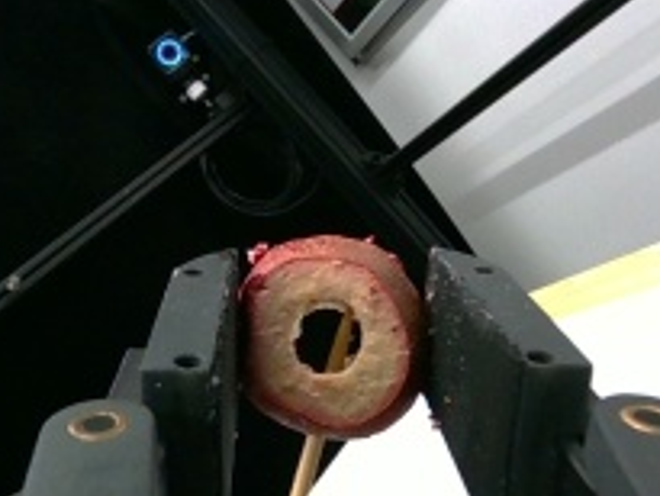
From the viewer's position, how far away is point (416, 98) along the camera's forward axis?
1.738 m

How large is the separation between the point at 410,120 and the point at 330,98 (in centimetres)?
25.0

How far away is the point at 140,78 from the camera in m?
1.504

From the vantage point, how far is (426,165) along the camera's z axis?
6.092 feet

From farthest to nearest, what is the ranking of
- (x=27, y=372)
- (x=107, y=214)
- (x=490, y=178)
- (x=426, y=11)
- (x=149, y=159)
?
(x=490, y=178) → (x=426, y=11) → (x=149, y=159) → (x=107, y=214) → (x=27, y=372)

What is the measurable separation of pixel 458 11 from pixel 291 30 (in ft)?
1.225

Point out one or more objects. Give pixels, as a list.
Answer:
- red-skinned ring slice [387,352]

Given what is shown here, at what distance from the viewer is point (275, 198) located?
1585 millimetres

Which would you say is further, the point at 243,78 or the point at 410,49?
the point at 410,49

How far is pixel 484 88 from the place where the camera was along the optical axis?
1274mm

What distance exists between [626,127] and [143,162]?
1.004 metres

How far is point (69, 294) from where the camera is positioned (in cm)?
127.5

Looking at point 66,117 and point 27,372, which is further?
point 66,117

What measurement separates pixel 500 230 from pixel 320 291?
70.33 inches

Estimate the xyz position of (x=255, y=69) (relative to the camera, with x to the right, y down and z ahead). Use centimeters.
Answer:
(-16.1, -38.1, 149.8)

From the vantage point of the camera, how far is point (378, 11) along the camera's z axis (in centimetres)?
165.5

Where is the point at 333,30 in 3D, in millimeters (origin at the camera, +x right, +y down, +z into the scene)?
(4, -537, 1749)

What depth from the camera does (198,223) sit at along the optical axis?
147.3cm
